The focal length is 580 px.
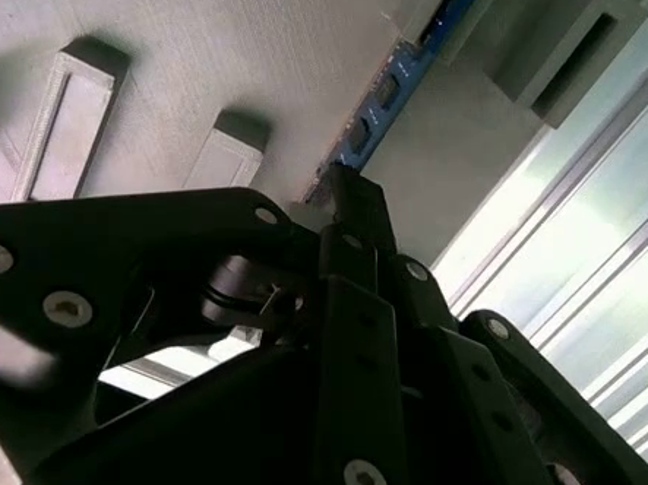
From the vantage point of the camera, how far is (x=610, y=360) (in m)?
0.242

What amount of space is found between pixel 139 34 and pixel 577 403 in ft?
0.483

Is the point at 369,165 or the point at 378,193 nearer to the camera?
the point at 378,193

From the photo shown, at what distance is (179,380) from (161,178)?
0.329 ft

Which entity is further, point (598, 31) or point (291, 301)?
point (598, 31)

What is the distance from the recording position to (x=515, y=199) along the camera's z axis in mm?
202

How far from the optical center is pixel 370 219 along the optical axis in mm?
145

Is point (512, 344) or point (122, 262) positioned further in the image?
point (512, 344)

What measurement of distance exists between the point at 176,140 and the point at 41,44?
0.047m

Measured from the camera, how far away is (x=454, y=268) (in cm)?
21.7

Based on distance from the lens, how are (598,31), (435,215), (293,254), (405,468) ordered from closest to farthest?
(405,468), (293,254), (598,31), (435,215)

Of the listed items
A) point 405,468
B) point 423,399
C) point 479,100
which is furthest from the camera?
point 479,100

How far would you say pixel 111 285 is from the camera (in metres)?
0.081

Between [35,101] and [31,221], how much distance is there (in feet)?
0.361

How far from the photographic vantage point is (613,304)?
0.227 metres

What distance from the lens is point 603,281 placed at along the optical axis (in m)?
0.221

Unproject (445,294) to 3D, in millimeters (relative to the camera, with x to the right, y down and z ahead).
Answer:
(46, 20, 224)

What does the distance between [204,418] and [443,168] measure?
0.137 meters

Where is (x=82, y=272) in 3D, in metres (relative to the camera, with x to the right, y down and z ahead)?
(-0.034, 0.004, 0.081)

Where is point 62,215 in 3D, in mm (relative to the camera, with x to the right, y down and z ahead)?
(-41, -4, 89)

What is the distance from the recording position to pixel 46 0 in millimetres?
160

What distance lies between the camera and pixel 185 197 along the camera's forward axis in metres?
0.110

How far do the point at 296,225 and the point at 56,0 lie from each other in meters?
0.101
